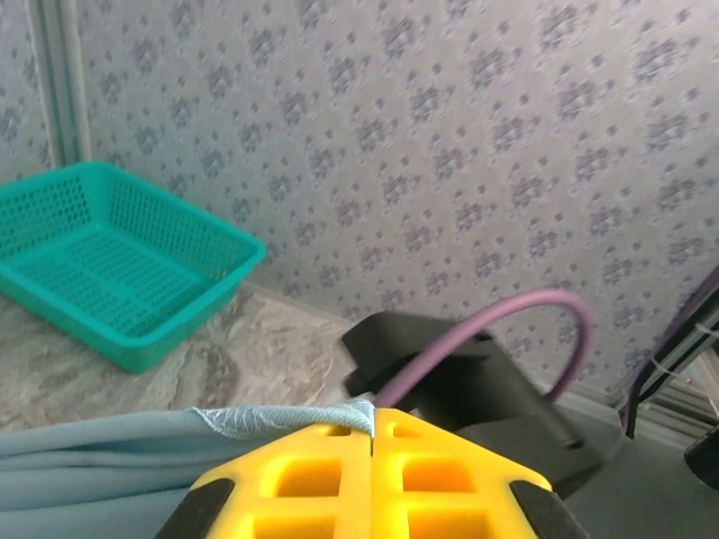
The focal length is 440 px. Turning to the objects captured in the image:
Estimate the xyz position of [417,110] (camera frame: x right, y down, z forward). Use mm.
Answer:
(69, -212, 584)

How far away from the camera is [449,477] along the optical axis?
71 mm

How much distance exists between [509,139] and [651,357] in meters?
0.42

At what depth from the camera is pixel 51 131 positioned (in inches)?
27.24

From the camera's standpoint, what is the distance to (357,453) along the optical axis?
71 mm

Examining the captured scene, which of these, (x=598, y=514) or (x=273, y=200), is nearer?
(x=598, y=514)

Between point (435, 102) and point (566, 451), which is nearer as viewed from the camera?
point (566, 451)

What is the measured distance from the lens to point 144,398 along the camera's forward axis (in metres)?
0.53

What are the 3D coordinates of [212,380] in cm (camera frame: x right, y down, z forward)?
(-20.1, 14.5, 58.0)

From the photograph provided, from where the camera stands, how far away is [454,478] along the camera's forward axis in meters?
0.07

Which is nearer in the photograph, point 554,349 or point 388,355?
point 388,355

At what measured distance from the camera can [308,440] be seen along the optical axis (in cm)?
7.6

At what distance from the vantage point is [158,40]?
61.4 centimetres

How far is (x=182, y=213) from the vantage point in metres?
0.69

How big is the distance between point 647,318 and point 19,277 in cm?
84.3

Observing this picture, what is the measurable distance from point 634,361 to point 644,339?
0.148 ft

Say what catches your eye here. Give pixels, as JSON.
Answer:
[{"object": "shirt", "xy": [114, 455]}]

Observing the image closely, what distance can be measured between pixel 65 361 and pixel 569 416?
72.8 centimetres
